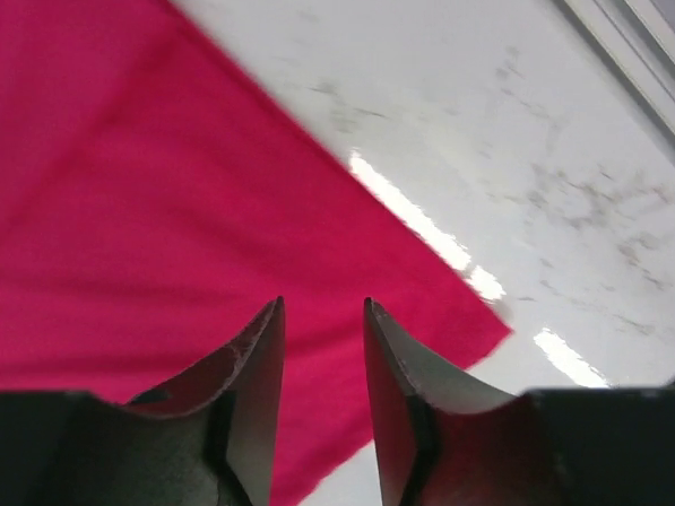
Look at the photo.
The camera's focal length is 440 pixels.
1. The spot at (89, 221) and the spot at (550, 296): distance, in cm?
23.4 cm
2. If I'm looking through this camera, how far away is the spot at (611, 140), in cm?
21.4 cm
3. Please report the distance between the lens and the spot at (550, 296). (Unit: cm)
23.5 cm
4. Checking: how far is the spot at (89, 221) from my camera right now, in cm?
20.4 cm
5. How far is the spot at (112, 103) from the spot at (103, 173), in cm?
3.2 cm
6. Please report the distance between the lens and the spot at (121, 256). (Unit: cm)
21.0 cm
